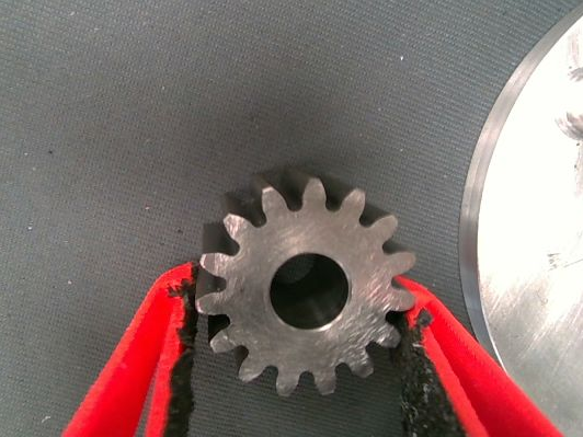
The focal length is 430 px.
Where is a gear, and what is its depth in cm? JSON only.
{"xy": [305, 291], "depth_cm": 9.2}
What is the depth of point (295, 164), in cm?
10.0
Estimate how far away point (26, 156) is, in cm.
9.4
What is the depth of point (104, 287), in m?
0.099
